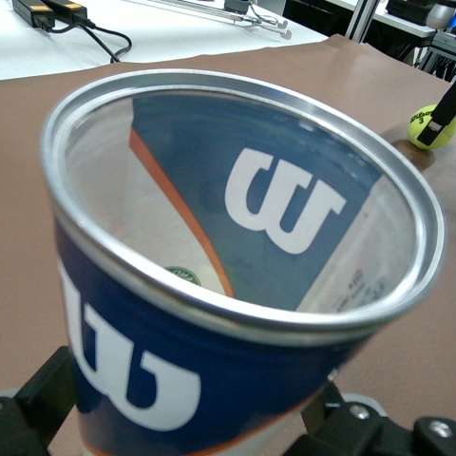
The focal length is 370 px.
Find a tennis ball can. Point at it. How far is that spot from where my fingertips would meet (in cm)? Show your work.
Where the fingertips would meet: at (188, 371), depth ≈ 16.4 cm
Tennis ball can: at (243, 233), depth ≈ 15.7 cm
Ahead = object depth - fingertip depth = 15.7 - 16.4 = -0.7 cm
Right of the fingertips ≈ 2.4 cm
Down from the fingertips ≈ -6.2 cm
Straight-line distance = sqrt(ahead^2 + right^2 + down^2) = sqrt((-0.7)^2 + 2.4^2 + (-6.2)^2) = 6.7 cm
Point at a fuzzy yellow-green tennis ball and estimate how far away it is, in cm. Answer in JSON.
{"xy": [421, 118], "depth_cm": 54.9}
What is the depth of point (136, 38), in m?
0.730
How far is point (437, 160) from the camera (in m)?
0.558
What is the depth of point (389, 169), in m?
0.120
